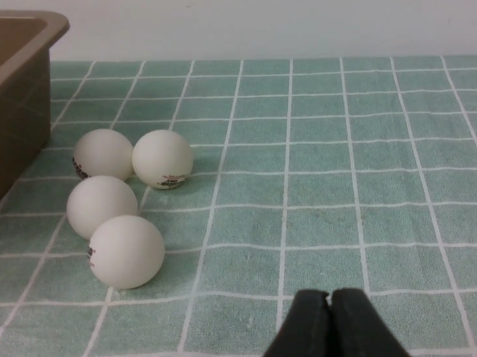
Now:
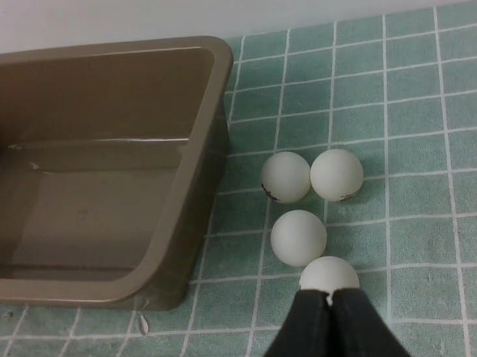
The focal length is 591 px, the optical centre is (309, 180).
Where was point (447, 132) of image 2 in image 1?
[289, 143]
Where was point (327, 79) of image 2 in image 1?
[175, 99]
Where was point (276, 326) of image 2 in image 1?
[50, 301]
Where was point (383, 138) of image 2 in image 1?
[223, 145]
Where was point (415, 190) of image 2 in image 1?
[247, 185]
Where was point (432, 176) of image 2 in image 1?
[267, 176]
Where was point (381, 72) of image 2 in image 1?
[231, 97]
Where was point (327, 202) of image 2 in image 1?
[148, 190]
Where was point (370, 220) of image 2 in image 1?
[194, 208]
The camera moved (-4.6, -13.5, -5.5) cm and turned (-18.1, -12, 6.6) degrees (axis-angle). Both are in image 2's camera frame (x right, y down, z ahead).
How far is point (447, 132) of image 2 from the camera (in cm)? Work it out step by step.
Same point in image 1: (289, 143)
Lens distortion: small
Corrected for the turn = (289, 143) rotated by (18.1, 12, -6.6) degrees = (402, -62)
Shift in y = -62 - 132 = -194 px
Pixels from centre = -62 - 180 = -242 px
Depth = (focal length * move down - pixels from centre * move ahead) / shift = (591 * (-13.5) - (-242) * (-5.5)) / (-194) = (-7978.5 - 1331) / (-194) = -9309.5 / (-194) = 48.0 cm
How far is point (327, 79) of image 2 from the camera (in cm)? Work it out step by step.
Same point in image 1: (175, 99)
Lens distortion: small
Corrected for the turn = (175, 99) rotated by (18.1, 12, -6.6) degrees = (275, -91)
Shift in y = -91 - 79 = -170 px
Pixels from centre = -91 - 180 = -271 px
Depth = (focal length * move down - pixels from centre * move ahead) / shift = (591 * (-13.5) - (-271) * (-5.5)) / (-170) = (-7978.5 - 1490.5) / (-170) = -9469 / (-170) = 55.7 cm
